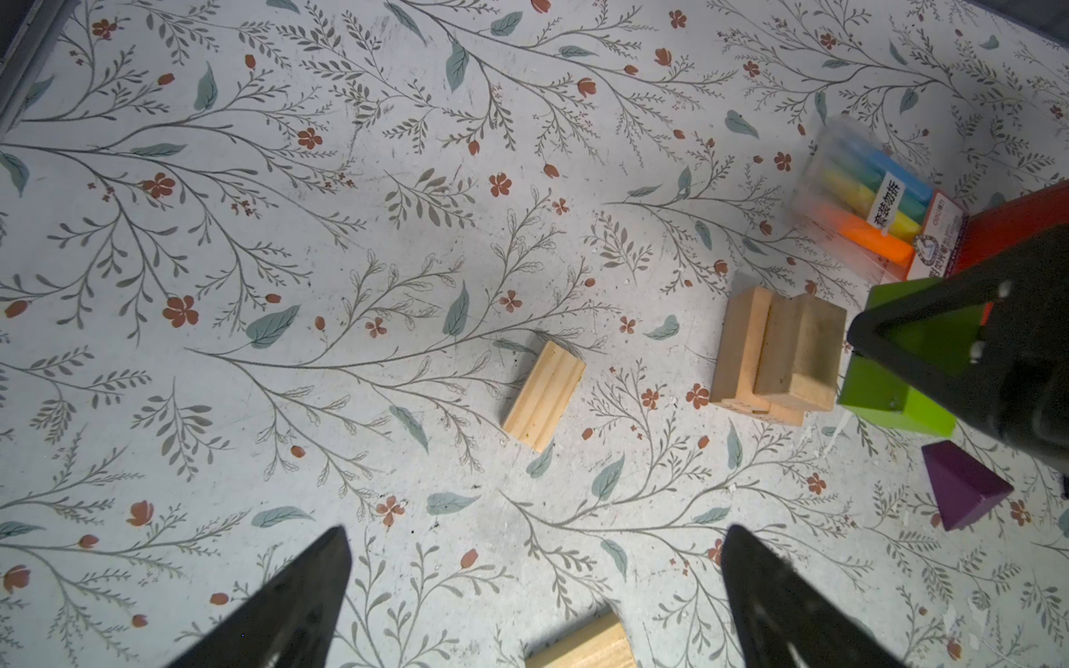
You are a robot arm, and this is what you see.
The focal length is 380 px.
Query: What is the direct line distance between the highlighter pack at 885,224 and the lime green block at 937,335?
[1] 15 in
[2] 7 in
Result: 2
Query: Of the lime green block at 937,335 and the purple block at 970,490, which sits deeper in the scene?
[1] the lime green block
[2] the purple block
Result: 2
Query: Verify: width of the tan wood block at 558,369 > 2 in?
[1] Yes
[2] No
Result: 2
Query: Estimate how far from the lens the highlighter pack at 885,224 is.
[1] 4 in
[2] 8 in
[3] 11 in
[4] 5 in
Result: 3
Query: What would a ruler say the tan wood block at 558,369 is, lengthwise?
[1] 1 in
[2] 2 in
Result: 2
